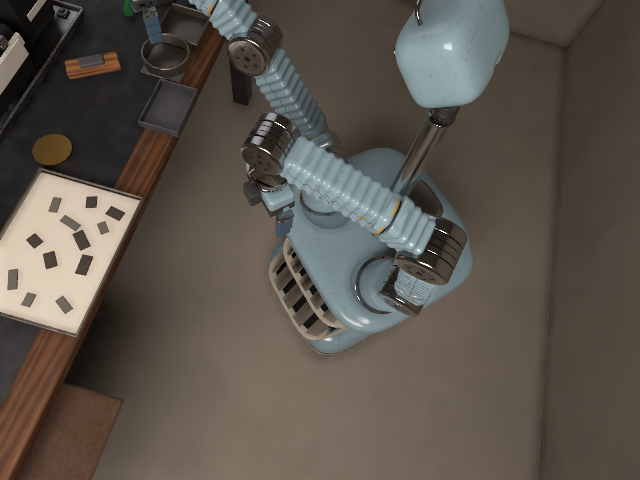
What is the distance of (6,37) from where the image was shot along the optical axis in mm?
1013

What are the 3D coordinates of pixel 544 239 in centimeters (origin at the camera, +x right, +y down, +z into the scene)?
(96.6, -0.2, 196.0)

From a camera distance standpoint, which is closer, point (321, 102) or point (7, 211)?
point (7, 211)

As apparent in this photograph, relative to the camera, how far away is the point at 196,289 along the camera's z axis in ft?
5.63

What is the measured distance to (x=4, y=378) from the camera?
883 mm

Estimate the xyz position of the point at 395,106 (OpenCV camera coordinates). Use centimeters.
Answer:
(35.5, -62.8, 214.3)

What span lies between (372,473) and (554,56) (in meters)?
2.21

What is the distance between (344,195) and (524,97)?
1.96 m

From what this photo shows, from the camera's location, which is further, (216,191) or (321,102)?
(321,102)

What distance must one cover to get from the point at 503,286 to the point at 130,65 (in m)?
1.55

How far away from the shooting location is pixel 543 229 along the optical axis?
1978 mm

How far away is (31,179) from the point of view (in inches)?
40.16

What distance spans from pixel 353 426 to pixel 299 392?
0.22 metres

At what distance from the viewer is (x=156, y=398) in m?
1.56

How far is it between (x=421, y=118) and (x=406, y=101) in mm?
113

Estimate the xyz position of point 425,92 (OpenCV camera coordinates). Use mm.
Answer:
(161, -225, 693)

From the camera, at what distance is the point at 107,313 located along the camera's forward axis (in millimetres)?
1647

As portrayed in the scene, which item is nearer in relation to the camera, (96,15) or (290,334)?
(96,15)

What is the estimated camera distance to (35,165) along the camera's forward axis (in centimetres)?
105.7

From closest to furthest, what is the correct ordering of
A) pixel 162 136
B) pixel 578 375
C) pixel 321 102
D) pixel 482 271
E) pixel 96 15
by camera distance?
pixel 162 136 < pixel 96 15 < pixel 578 375 < pixel 482 271 < pixel 321 102

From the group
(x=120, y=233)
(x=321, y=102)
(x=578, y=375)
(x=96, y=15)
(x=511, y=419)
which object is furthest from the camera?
(x=321, y=102)

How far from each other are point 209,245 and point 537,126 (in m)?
1.64

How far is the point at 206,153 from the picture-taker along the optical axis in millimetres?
1939
